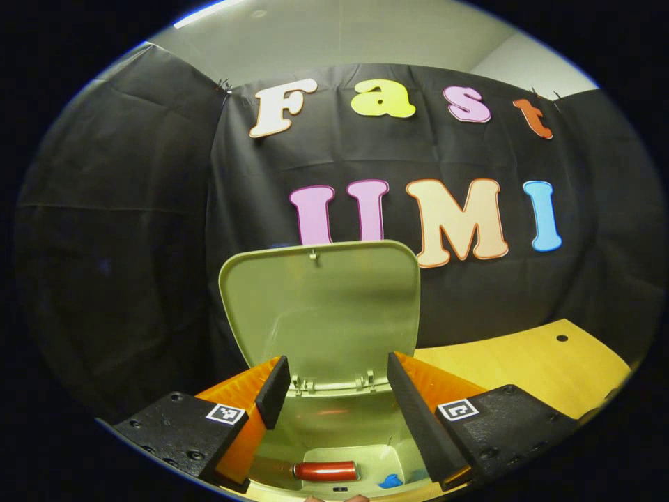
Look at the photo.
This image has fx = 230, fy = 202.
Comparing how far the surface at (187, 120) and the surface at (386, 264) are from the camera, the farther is the surface at (187, 120).
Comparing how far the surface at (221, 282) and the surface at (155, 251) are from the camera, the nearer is the surface at (221, 282).
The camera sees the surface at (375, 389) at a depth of 18 centimetres.
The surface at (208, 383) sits 55 centimetres from the camera.
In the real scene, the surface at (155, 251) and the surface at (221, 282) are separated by 49 centimetres, point to point.
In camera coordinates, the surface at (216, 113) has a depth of 65 centimetres.
